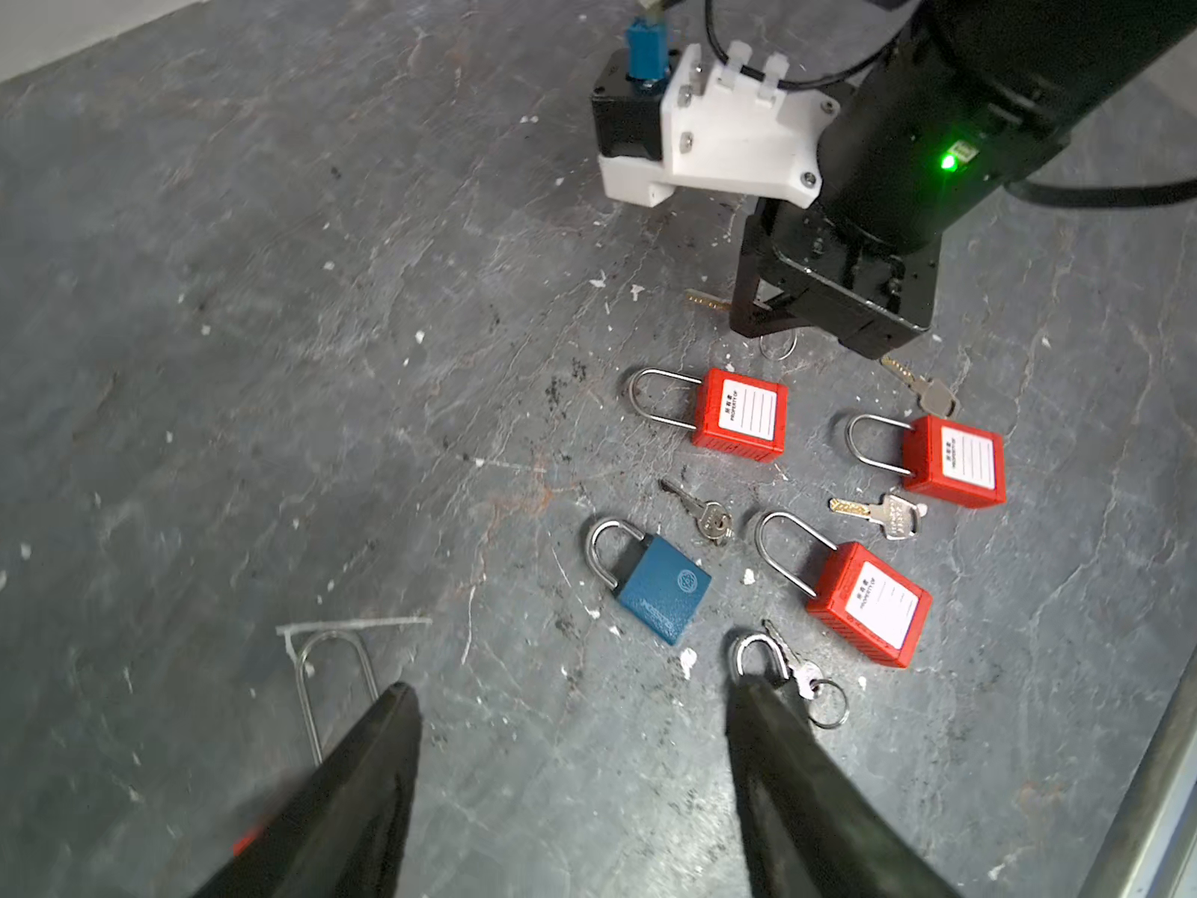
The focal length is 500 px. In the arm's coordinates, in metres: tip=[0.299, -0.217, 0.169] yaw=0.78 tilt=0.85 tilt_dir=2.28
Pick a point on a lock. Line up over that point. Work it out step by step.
Lock: pixel (661, 593)
Spot straight below the gripper: (541, 672)
Offset right in the image ≈ 0.056 m
Offset up in the image ≈ 0.033 m
Image right, in the arm's axes = (cos(yaw), sin(yaw)) = (cos(0.78), sin(0.78)) = (0.711, 0.703)
Image up, in the arm's axes = (-sin(yaw), cos(yaw)) = (-0.703, 0.711)
Move = offset right · image right + offset up · image up = 0.056 · (0.711, 0.703) + 0.033 · (-0.703, 0.711) = (0.017, 0.063) m
Goal = tip + move = (0.299, -0.217) + (0.017, 0.063) = (0.316, -0.154) m
Length of the move = √(0.017² + 0.063²) = 0.065 m
Lined up before the move (within 0.02 m)? 0.065 ≥ 0.02, so no
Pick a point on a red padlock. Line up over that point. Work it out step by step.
Red padlock: pixel (951, 453)
Spot straight below the gripper: (541, 672)
Offset right in the image ≈ 0.223 m
Offset up in the image ≈ 0.100 m
Image right, in the arm's axes = (cos(yaw), sin(yaw)) = (cos(0.78), sin(0.78)) = (0.711, 0.703)
Image up, in the arm's axes = (-sin(yaw), cos(yaw)) = (-0.703, 0.711)
Move = offset right · image right + offset up · image up = 0.223 · (0.711, 0.703) + 0.100 · (-0.703, 0.711) = (0.088, 0.228) m
Goal = tip + move = (0.299, -0.217) + (0.088, 0.228) = (0.387, 0.011) m
Length of the move = √(0.088² + 0.228²) = 0.244 m
Lined up before the move (within 0.02 m)? 0.244 ≥ 0.02, so no
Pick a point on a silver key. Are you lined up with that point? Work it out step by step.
Silver key: pixel (896, 512)
Spot straight below the gripper: (541, 672)
Offset right in the image ≈ 0.198 m
Offset up in the image ≈ 0.074 m
Image right, in the arm's axes = (cos(yaw), sin(yaw)) = (cos(0.78), sin(0.78)) = (0.711, 0.703)
Image up, in the arm's axes = (-sin(yaw), cos(yaw)) = (-0.703, 0.711)
Move = offset right · image right + offset up · image up = 0.198 · (0.711, 0.703) + 0.074 · (-0.703, 0.711) = (0.089, 0.192) m
Goal = tip + move = (0.299, -0.217) + (0.089, 0.192) = (0.388, -0.025) m
Length of the move = √(0.089² + 0.192²) = 0.212 m
Lined up (within 0.02 m)? 0.212 ≥ 0.02, so no
